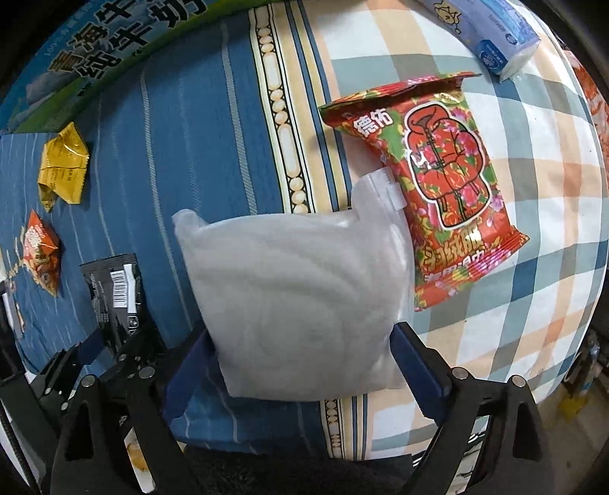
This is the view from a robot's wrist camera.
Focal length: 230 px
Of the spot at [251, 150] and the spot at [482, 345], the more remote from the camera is the spot at [482, 345].
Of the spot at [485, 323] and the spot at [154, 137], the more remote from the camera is the spot at [485, 323].
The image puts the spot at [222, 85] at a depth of 0.11 meters.
